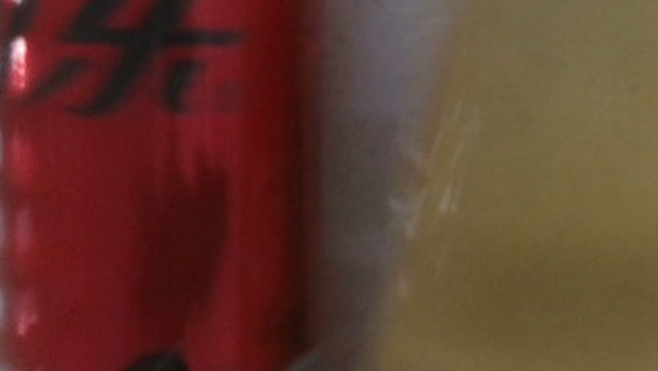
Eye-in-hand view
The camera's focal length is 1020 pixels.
As the crow flies, the yellow bottle at x=602, y=222 to the red can at x=152, y=136 is 75 mm.
The spot at x=7, y=369 sits 191 mm from the camera.
In this image, the depth of the yellow bottle at x=602, y=222 is roughly 166 mm.
From where the picture was taken, the spot at x=218, y=274 is about 177 mm away.
Taking depth into account, the spot at x=516, y=202 and the spot at x=629, y=340 are 30 mm apart.
Looking through the camera, the red can at x=152, y=136 is about 174 mm away.
The estimated depth of the spot at x=525, y=44 from the camera is 166 mm.
